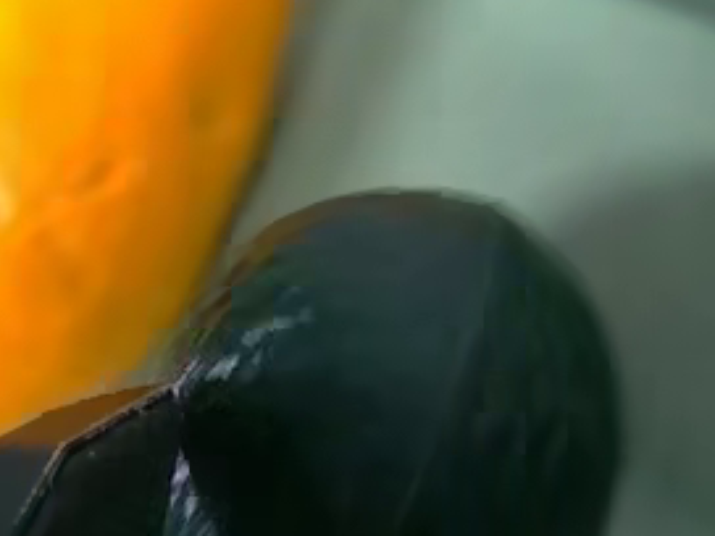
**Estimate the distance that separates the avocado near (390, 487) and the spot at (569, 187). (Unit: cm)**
Around 6.8 cm, point to point.

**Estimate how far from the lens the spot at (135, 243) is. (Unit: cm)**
Estimated at 16.2 cm.

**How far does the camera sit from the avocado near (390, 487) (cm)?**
Depth: 9.2 cm.

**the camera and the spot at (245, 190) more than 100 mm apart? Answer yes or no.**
Yes.

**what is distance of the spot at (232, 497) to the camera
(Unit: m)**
About 0.098 m.

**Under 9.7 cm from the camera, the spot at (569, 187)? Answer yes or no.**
No.

